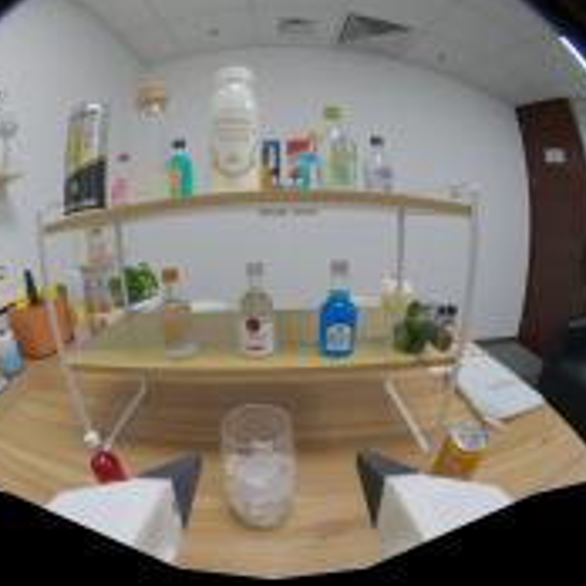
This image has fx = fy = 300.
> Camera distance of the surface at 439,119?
about 190.4 cm
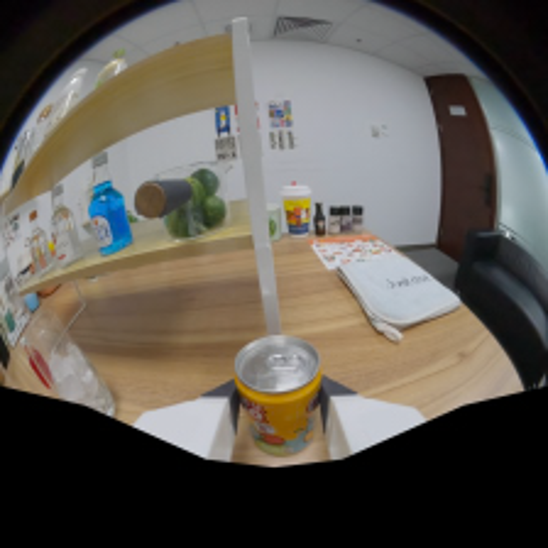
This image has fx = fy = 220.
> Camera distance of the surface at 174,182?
about 10.3 cm
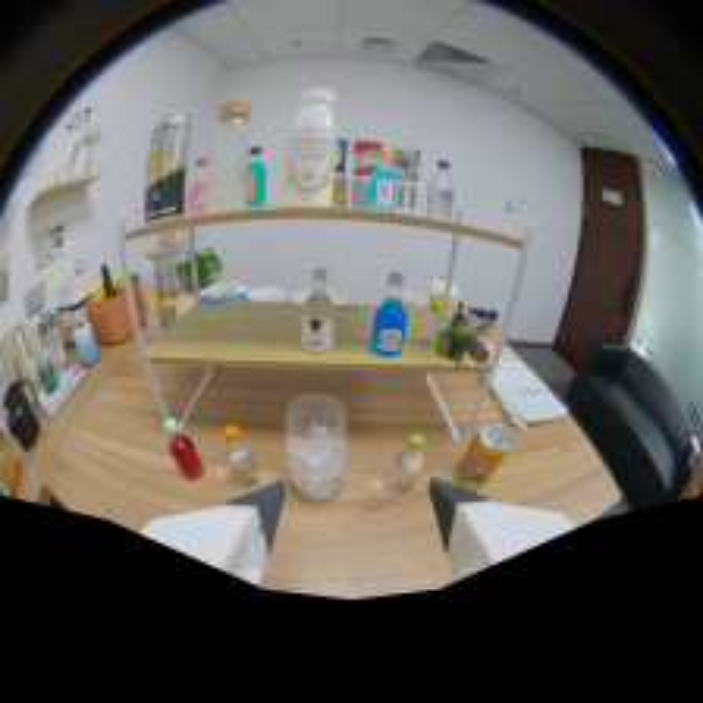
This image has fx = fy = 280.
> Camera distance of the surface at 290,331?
about 38.0 cm
